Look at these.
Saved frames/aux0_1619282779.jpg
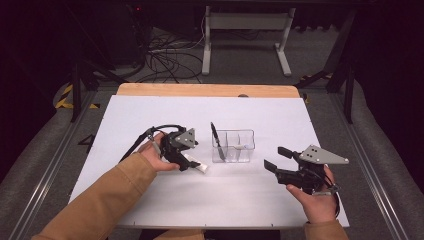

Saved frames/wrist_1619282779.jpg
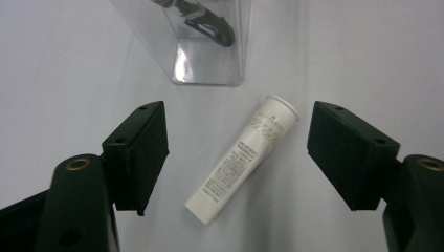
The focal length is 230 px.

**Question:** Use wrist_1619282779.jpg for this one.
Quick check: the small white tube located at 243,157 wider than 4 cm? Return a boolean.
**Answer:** False

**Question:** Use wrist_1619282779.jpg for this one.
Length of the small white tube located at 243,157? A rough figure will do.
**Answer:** 9 cm.

